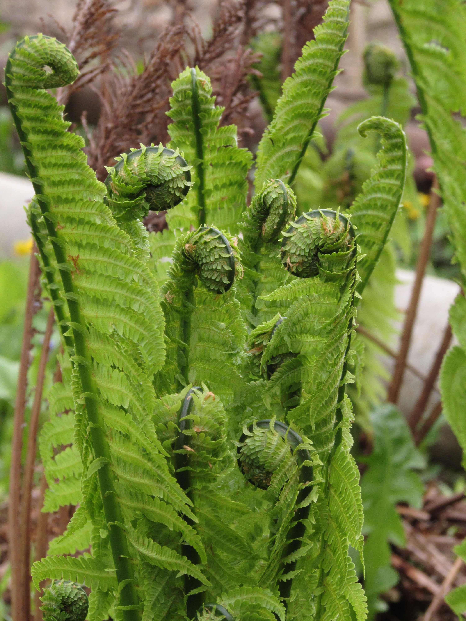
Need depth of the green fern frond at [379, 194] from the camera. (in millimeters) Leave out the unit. 400
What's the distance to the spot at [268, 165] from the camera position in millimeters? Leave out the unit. 420
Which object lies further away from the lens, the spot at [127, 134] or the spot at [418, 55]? spot at [127, 134]
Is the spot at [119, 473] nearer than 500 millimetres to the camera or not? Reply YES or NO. YES
